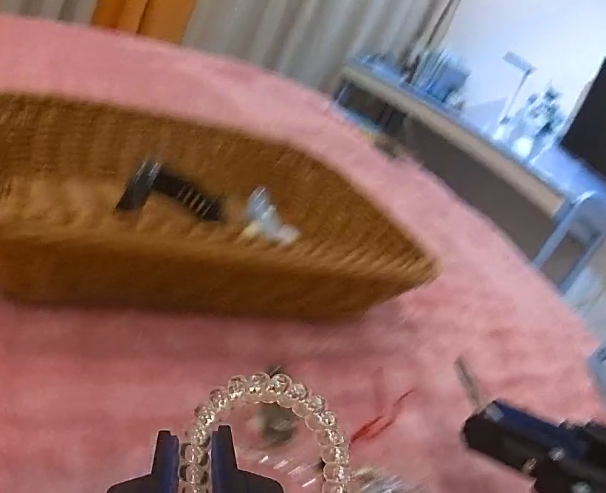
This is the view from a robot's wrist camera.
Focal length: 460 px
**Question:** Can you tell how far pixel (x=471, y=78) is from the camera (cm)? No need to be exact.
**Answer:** The camera is 228 cm from pixel (x=471, y=78).

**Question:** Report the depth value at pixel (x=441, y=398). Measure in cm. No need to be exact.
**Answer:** Looks like 28 cm.

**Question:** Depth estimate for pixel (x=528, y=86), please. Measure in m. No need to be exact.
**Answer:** 1.99 m from the camera.

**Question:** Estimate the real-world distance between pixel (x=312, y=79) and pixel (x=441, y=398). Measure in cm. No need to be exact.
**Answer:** Estimated: 223 cm.

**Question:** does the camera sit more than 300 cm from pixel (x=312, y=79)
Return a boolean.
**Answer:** False

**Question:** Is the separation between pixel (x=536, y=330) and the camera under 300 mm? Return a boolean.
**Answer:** False

